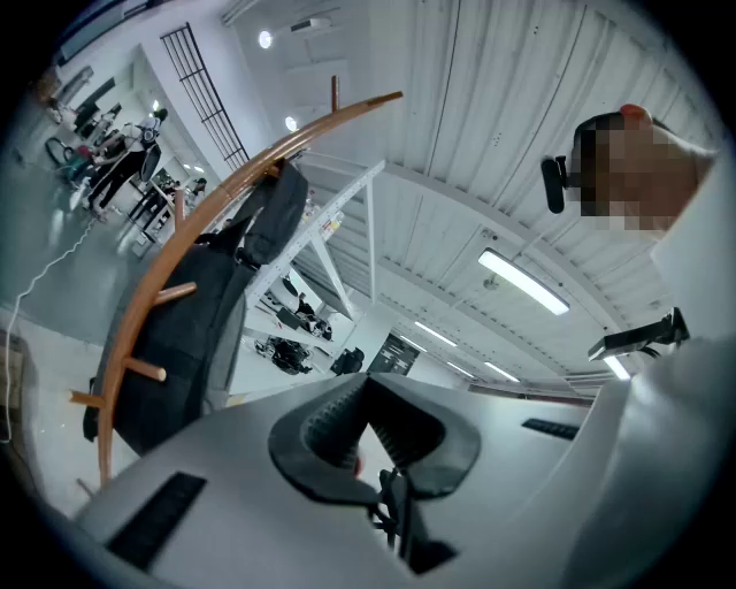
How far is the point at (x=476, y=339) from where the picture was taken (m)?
The point at (x=476, y=339) sits about 3.942 m away.
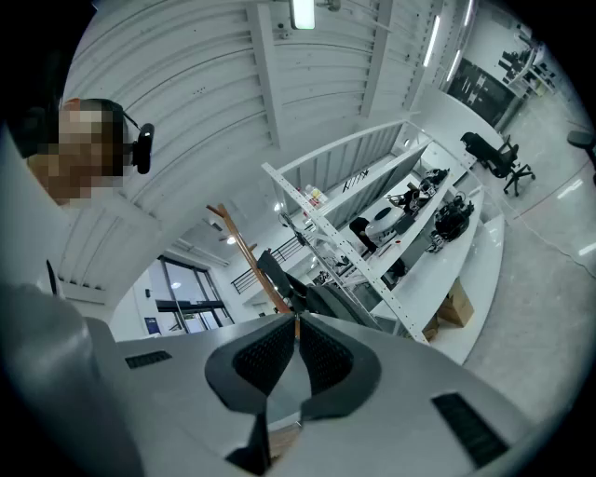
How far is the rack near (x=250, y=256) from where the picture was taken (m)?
The rack near (x=250, y=256) sits about 0.540 m away.
